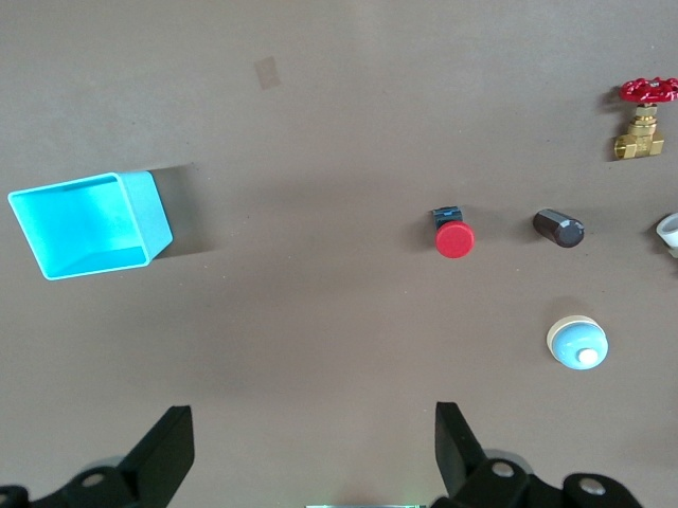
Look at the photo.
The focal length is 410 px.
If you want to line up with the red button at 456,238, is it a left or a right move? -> right
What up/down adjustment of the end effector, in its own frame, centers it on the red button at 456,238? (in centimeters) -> 6.1 up
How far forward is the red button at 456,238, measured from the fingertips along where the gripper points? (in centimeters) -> 24.6
